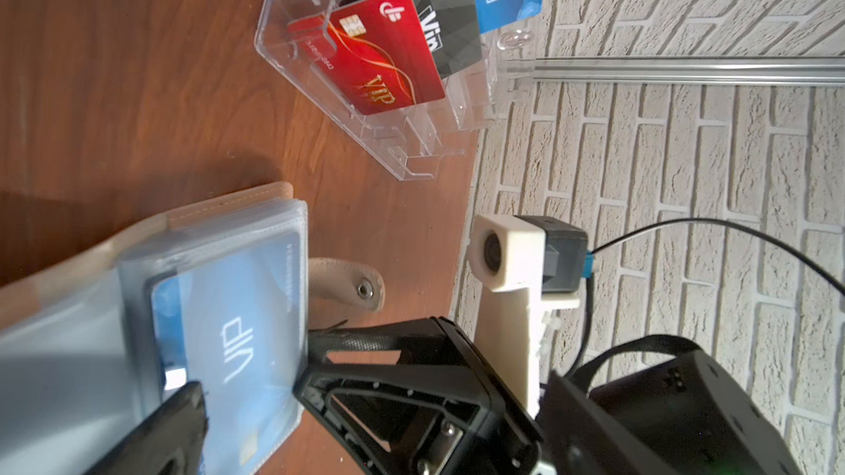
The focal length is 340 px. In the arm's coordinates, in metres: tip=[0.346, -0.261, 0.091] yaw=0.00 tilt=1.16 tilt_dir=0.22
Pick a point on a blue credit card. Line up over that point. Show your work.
Blue credit card: at (234, 336)
Spot straight below the gripper: (237, 339)
Gap right in the image ≈ -0.002 m
Gap up in the image ≈ 0.002 m
Image right, in the arm's axes = (cos(yaw), sin(yaw)) = (cos(0.00), sin(0.00)) = (1.000, 0.000)
Image up, in the arm's axes = (-sin(yaw), cos(yaw)) = (0.000, 1.000)
Move = gap right * image right + gap up * image up = -0.002 * (1.000, 0.000) + 0.002 * (0.000, 1.000) = (-0.002, 0.002) m
New position = tip + move = (0.346, -0.261) + (-0.002, 0.002) = (0.344, -0.259) m
Distance to move = sqrt((-0.002)^2 + 0.002^2) = 0.003 m
Lined up before the move (within 0.02 m)? 0.003 < 0.02, so yes
